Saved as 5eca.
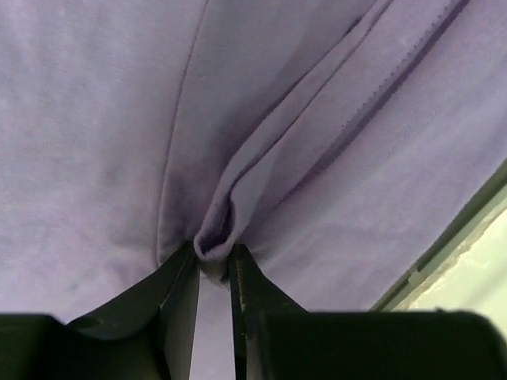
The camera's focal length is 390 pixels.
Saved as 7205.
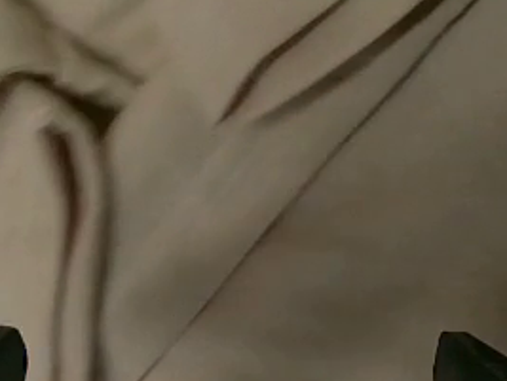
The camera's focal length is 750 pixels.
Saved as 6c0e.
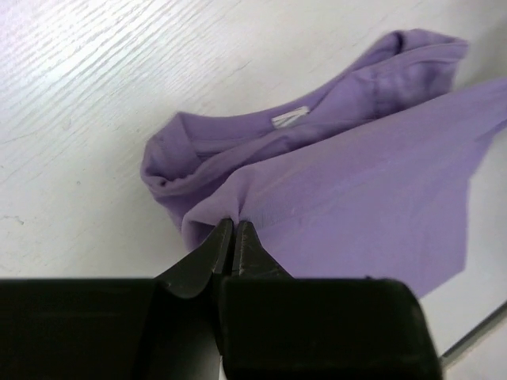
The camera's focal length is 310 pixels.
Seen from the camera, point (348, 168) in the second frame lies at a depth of 0.177 meters.
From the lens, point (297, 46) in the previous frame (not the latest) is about 0.161 meters away.
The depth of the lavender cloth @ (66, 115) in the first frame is 0.117 meters.
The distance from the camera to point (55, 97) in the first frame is 0.113 meters.
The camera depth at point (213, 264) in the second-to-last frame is 0.193 meters.
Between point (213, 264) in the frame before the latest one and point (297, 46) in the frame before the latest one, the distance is 0.062 meters.
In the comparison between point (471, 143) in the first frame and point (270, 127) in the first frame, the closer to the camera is point (270, 127) in the first frame.
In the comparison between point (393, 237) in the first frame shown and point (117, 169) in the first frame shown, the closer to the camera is point (117, 169) in the first frame shown.
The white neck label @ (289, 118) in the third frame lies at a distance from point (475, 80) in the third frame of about 0.176 meters.
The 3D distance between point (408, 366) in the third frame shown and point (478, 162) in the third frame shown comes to 0.333 meters.
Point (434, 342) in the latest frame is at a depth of 0.377 meters.
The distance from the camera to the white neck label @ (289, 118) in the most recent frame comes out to 0.220 meters.
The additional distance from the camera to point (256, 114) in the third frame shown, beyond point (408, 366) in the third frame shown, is 0.185 meters.
